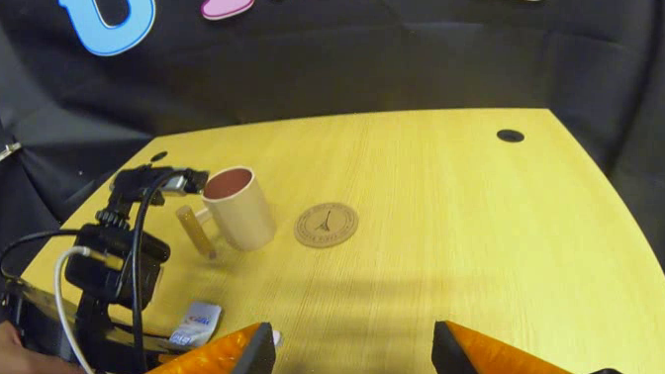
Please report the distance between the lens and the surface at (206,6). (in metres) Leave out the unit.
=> 0.511
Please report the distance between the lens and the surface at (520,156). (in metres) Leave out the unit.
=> 0.466
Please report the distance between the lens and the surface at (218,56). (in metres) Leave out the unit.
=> 0.618
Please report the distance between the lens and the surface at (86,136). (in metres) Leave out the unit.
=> 0.797
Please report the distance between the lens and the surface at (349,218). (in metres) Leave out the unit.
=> 0.429
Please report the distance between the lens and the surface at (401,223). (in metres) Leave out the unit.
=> 0.401
